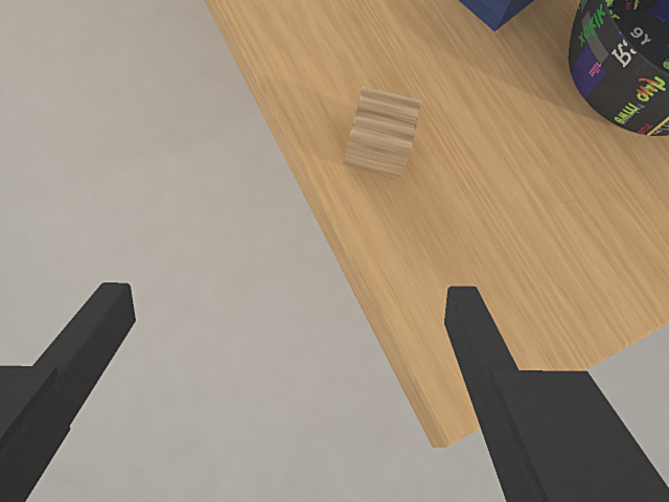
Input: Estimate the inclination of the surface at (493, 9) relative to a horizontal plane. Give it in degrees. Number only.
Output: 90
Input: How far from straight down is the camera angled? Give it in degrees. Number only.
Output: 20
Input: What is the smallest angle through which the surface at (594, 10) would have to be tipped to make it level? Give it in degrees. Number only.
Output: 87
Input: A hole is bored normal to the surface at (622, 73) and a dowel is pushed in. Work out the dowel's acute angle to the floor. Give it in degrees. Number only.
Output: 5
